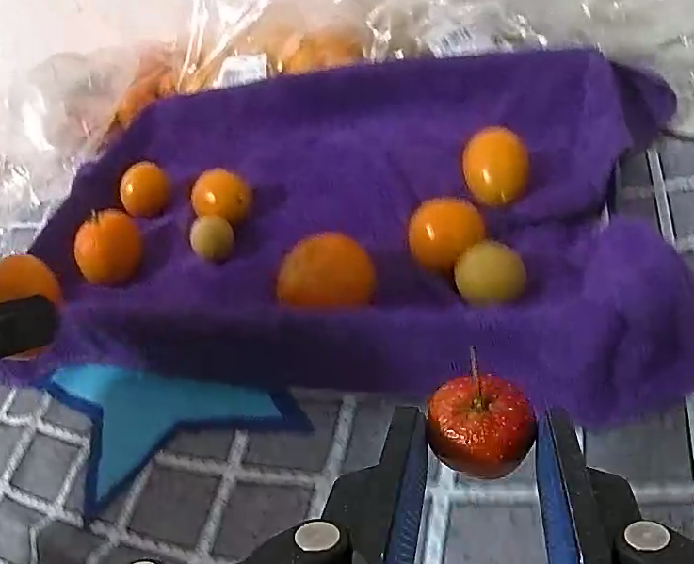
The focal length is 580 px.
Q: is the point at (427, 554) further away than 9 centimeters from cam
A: yes
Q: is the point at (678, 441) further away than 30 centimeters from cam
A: no
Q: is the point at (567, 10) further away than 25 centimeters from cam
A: yes
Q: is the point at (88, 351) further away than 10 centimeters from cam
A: yes
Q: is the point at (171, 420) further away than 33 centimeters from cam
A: no
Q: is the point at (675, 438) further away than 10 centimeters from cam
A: yes
